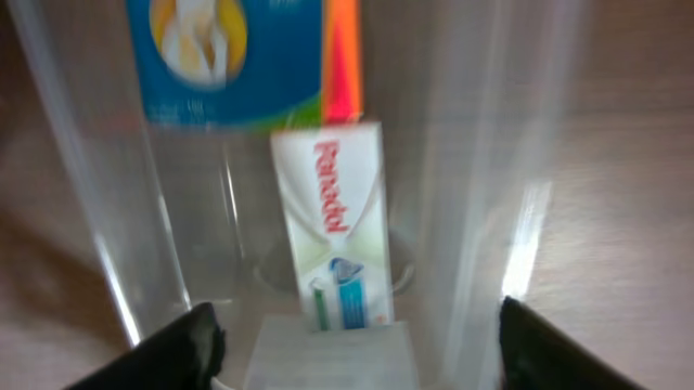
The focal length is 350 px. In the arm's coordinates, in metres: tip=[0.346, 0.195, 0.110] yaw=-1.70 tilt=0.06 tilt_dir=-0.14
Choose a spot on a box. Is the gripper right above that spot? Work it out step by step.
Box: at (329, 166)
Where the gripper would land: (344, 199)
Offset right in the picture ≈ -0.008 m
Offset up in the picture ≈ 0.018 m
Picture right, in the arm's axes = (cos(yaw), sin(yaw)) = (cos(-1.70), sin(-1.70)) = (-0.129, -0.992)
Picture up, in the arm's axes = (-sin(yaw), cos(yaw)) = (0.992, -0.129)
Move = offset right × picture right + offset up × picture up = -0.008 × (-0.129, -0.992) + 0.018 × (0.992, -0.129) = (0.019, 0.006) m
Target = tip + move = (0.346, 0.195) + (0.019, 0.006) = (0.365, 0.201) m
Distance to move = √(0.019² + 0.006²) = 0.01992 m
Lined up (within 0.02 m)? 0.01992 < 0.02, so yes
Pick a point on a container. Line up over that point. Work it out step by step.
Container: at (468, 60)
Where the gripper would land: (344, 199)
Offset right in the picture ≈ 0.063 m
Offset up in the picture ≈ 0.066 m
Picture right, in the arm's axes = (cos(yaw), sin(yaw)) = (cos(-1.70), sin(-1.70)) = (-0.129, -0.992)
Picture up, in the arm's axes = (-sin(yaw), cos(yaw)) = (0.992, -0.129)
Move = offset right × picture right + offset up × picture up = 0.063 × (-0.129, -0.992) + 0.066 × (0.992, -0.129) = (0.057, -0.071) m
Target = tip + move = (0.346, 0.195) + (0.057, -0.071) = (0.403, 0.124) m
Distance to move = √(0.057² + (-0.071)²) = 0.091 m
Already lined up (within 0.02 m)? 0.091 ≥ 0.02, so no
